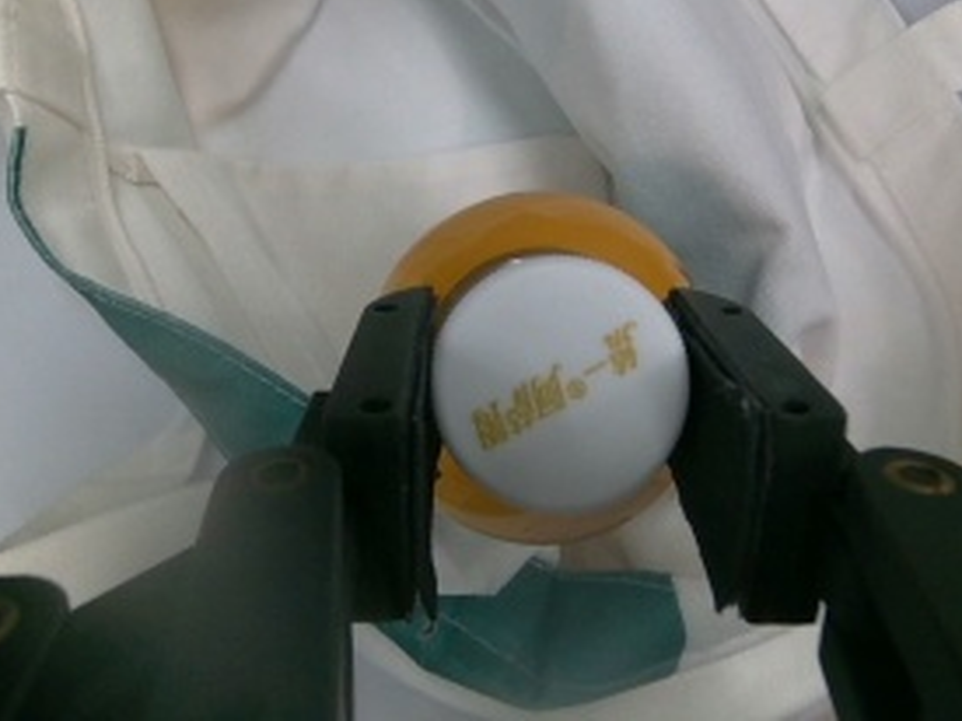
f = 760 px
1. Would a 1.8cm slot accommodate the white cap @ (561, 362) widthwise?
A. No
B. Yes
A
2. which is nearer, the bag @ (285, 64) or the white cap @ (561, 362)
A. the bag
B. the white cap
B
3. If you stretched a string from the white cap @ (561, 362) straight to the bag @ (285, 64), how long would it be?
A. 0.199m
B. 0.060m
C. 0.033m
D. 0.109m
A
